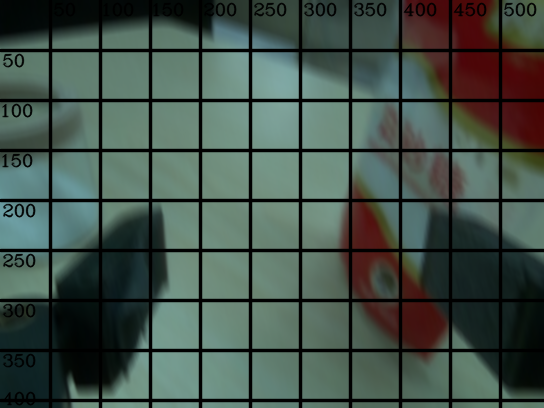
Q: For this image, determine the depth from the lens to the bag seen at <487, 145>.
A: 5.6 inches
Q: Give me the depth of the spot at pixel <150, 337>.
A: 7.9 inches
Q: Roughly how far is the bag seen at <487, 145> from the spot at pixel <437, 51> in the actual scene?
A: 1.8 inches
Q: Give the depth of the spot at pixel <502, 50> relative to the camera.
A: 5.1 inches
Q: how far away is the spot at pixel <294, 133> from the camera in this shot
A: 16.5 inches
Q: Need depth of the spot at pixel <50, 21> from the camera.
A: 38.4 inches
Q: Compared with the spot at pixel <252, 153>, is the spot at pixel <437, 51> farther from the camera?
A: no
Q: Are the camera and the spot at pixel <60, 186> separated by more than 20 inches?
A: no
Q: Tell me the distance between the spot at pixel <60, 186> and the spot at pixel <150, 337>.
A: 4.1 inches
